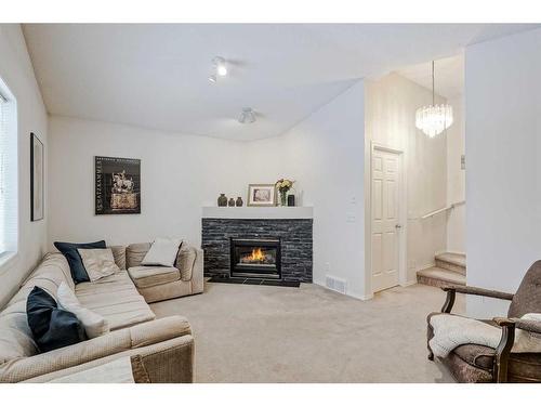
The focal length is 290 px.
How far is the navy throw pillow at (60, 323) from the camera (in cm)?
138.6
